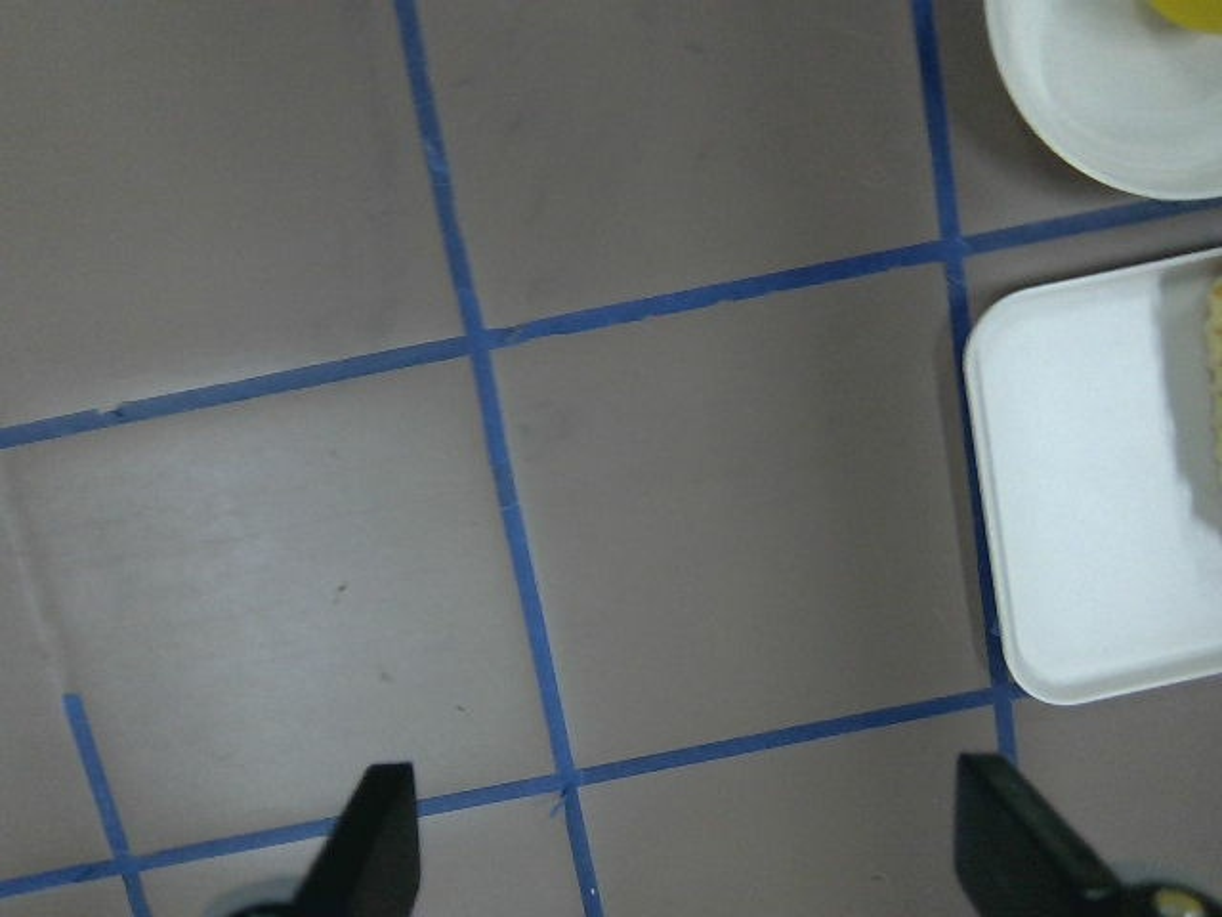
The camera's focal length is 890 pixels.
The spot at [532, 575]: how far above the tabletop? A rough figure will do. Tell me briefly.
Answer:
It's 0 centimeters up.
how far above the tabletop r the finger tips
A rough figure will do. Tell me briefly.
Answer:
I'd estimate 30 centimeters.
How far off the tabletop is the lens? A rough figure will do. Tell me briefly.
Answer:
It's 44 centimeters up.
